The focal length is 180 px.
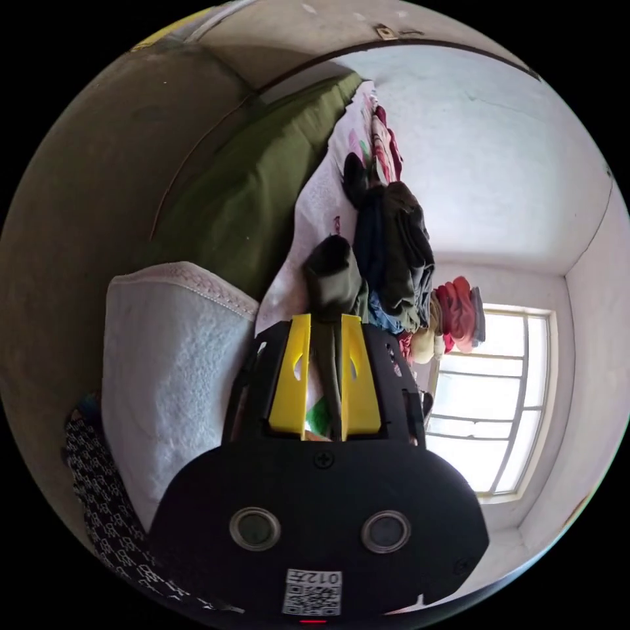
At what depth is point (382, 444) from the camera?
5.0 cm

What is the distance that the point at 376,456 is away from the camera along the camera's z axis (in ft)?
0.153

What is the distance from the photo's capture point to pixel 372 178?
0.429 meters

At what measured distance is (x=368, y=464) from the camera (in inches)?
1.76

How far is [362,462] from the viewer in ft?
0.148

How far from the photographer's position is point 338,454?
0.048 metres

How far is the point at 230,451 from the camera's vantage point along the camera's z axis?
0.047 meters

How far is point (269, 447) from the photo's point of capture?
4.9 centimetres

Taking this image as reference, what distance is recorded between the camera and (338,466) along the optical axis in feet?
0.147
